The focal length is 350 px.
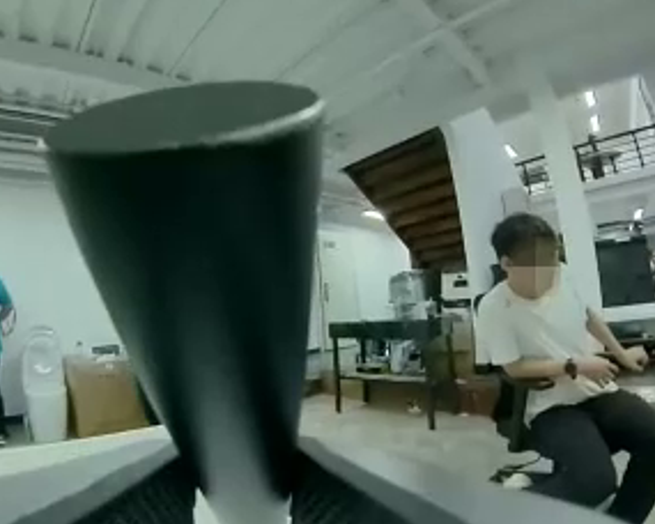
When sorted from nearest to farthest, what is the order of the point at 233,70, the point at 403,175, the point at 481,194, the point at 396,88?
the point at 233,70 < the point at 396,88 < the point at 481,194 < the point at 403,175

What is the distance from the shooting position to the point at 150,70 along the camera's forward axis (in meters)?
2.298

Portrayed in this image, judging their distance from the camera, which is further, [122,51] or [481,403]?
[481,403]

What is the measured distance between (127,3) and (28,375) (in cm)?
312.2

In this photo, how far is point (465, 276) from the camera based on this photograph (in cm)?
394.3

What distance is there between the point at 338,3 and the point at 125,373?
10.885 ft

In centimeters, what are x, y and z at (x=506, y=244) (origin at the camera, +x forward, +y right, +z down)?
(117.9, 61.7, -6.0)

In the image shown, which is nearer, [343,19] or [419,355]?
[343,19]

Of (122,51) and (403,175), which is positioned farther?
(403,175)

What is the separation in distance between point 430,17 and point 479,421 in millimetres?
2987

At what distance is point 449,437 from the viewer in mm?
2444

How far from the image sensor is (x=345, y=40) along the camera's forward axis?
8.018 feet

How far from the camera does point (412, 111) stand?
3304 millimetres

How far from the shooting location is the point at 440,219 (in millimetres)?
4868

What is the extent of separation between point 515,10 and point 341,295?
13.743 feet

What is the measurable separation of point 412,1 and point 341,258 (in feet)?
13.188

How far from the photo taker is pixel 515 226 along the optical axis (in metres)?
1.158

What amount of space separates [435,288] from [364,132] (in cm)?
212.2

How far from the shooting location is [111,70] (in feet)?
6.725

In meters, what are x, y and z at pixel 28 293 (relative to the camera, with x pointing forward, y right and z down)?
(2.633, -2.937, 0.305)

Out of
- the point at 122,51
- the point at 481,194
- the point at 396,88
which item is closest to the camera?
the point at 122,51

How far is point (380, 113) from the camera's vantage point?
3.559m

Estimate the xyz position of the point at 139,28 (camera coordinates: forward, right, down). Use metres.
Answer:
(1.863, -1.193, -1.615)
